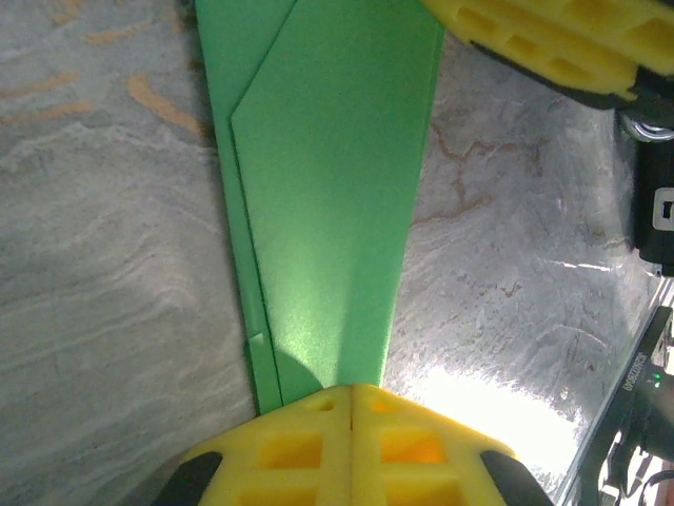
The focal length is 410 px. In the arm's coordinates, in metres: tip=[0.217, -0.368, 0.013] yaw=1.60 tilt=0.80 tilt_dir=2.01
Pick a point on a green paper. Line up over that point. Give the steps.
Green paper: at (331, 116)
Going straight down, the gripper lands at: (339, 404)
Error right in the picture: about -0.005 m
Error up in the picture: about 0.063 m
Picture right, in the arm's axes = (cos(yaw), sin(yaw)) = (cos(1.60), sin(1.60)) = (-0.029, 1.000)
Picture up, in the arm's axes = (-sin(yaw), cos(yaw)) = (-1.000, -0.029)
Move = error right * picture right + error up * picture up = -0.005 * (-0.029, 1.000) + 0.063 * (-1.000, -0.029) = (-0.063, -0.007) m
Target = tip + move = (0.217, -0.368) + (-0.063, -0.007) = (0.154, -0.375) m
Distance to move = sqrt((-0.063)^2 + (-0.007)^2) = 0.063 m
Lined up already (within 0.02 m)? 0.063 >= 0.02, so no
